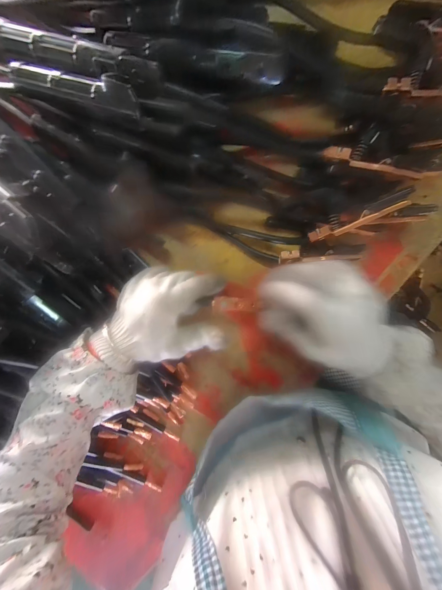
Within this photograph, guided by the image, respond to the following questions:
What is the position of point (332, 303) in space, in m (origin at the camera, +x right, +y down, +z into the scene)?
(0.096, 0.007, 0.202)

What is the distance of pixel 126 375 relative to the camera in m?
0.24

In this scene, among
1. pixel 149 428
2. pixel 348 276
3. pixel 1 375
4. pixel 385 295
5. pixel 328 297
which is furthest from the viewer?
pixel 149 428

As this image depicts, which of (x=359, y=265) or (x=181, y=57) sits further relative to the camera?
(x=359, y=265)

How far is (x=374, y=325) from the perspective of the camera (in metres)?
0.23

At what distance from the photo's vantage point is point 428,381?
23.5 centimetres

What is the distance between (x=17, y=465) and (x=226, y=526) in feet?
0.60

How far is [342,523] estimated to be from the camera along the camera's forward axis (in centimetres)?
17.9

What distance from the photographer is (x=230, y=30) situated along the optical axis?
0.23m

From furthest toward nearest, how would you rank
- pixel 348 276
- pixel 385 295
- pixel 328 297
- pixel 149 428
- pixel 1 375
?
1. pixel 149 428
2. pixel 385 295
3. pixel 1 375
4. pixel 348 276
5. pixel 328 297

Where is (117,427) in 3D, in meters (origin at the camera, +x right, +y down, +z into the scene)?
(-0.133, 0.169, 0.300)

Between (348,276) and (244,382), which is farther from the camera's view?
(244,382)

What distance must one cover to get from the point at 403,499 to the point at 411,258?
0.25 meters

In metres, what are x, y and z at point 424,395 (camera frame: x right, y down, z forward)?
(0.202, 0.100, 0.232)

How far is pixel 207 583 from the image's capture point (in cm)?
14.9

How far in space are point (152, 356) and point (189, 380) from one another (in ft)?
0.32

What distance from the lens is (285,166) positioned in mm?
288

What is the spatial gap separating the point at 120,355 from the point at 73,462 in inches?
4.66

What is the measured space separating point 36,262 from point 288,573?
339 millimetres

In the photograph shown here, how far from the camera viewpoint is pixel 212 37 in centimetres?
23.3

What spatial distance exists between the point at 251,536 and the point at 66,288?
0.950 feet

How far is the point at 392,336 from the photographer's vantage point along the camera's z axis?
0.801 ft

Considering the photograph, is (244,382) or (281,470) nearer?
(281,470)
